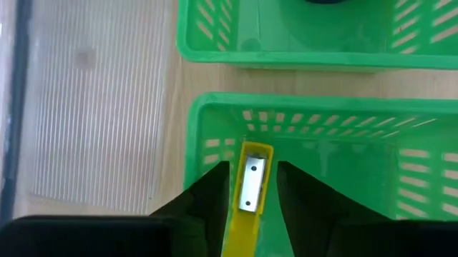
Prompt: Is the slim yellow stapler near (251,187) beyond where the jaws end up after a 0.02 m advance along their pointing direction? True or false?
Response: false

